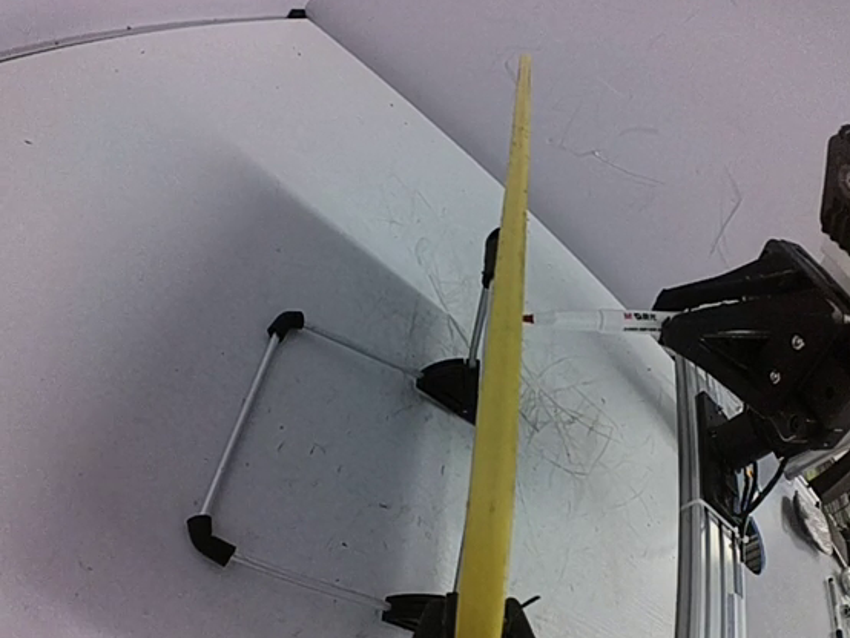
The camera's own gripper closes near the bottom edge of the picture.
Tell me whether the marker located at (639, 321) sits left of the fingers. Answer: No.
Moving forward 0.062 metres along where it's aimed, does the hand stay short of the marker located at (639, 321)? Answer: Yes.
